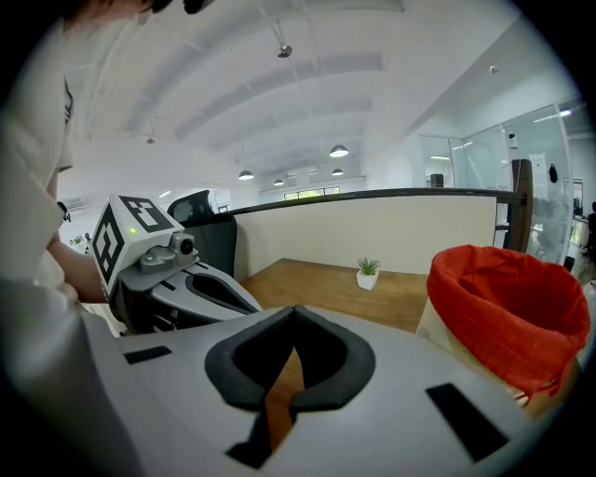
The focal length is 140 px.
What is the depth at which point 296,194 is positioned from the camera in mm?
5894

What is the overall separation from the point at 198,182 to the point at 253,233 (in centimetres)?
481.5

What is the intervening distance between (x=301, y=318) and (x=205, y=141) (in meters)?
5.268

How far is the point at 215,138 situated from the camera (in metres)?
3.427

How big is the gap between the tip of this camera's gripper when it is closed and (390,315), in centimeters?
30.1

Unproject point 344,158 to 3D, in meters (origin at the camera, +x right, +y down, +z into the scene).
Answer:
(1.820, -2.907, 4.772)

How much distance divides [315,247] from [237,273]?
526mm

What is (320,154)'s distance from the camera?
4.918m

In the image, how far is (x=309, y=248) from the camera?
2.126 ft

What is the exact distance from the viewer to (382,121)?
2465 millimetres

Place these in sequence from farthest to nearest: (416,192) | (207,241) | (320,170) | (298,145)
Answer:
(320,170) > (298,145) > (207,241) > (416,192)

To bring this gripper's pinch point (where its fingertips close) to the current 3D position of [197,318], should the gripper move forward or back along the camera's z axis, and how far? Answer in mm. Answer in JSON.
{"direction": "back", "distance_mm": 19}

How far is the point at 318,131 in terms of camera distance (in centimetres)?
371.1

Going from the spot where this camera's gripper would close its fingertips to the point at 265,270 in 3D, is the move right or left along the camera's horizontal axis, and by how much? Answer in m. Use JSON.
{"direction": "left", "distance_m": 0.126}

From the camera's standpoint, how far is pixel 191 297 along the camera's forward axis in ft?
0.321

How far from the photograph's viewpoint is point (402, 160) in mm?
2483

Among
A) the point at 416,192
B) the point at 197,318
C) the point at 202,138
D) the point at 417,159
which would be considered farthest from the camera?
the point at 202,138

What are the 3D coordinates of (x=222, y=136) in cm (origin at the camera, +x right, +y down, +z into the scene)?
(-222.5, -300.1, 344.0)

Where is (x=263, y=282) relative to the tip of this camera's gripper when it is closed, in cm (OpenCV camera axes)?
(-11.6, 12.4, 40.0)

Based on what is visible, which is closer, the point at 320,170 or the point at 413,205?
the point at 413,205

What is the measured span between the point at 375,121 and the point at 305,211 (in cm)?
402.6

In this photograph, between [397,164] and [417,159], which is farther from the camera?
[397,164]

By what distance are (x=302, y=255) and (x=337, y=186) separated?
16.991ft

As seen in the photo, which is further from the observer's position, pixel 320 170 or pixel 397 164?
pixel 320 170

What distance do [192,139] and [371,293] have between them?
530.5 cm

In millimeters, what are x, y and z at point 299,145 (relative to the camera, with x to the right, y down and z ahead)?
(122, -3104, 4366)

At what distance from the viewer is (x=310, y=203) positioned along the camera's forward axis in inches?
24.26
